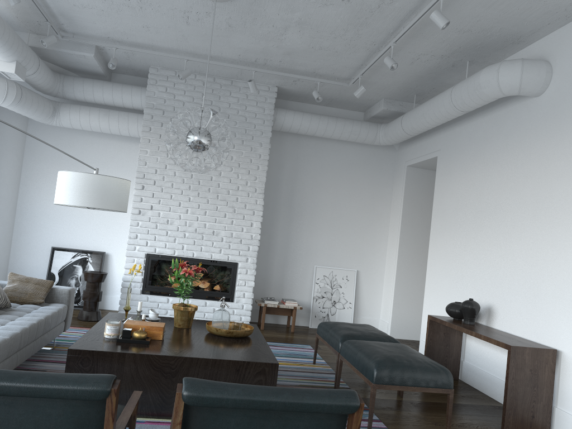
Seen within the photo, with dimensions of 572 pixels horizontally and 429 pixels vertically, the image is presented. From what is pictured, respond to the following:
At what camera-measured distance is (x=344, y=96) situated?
6.74 metres

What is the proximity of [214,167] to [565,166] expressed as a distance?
2.80 metres

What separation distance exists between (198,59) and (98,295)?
3005 mm

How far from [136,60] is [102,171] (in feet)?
5.17

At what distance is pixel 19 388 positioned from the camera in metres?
1.54

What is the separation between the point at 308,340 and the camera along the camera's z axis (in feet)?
20.1

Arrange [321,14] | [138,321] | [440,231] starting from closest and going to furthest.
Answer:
[138,321] < [321,14] < [440,231]

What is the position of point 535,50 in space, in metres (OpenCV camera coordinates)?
(2.24, -1.47, 4.44)

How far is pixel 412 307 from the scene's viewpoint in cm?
701

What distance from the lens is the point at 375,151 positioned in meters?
7.41

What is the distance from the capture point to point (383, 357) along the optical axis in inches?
136

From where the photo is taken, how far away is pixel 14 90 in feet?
17.9

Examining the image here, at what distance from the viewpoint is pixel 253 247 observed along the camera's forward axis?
6463 millimetres

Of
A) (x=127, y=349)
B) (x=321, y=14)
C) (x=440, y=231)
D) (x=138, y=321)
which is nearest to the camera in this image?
(x=127, y=349)

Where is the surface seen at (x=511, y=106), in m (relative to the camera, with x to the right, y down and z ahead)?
(2.14, -1.02, 4.71)

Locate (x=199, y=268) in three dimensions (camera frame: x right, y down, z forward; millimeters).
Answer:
(-709, 443, 4071)

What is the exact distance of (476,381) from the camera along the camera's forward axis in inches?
186

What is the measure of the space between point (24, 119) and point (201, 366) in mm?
4984

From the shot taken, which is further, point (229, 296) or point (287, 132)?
point (287, 132)

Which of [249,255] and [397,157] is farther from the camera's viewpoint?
[397,157]

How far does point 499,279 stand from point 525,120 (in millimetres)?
1466

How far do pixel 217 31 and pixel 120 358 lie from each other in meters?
3.38

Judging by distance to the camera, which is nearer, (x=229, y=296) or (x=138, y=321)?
(x=138, y=321)
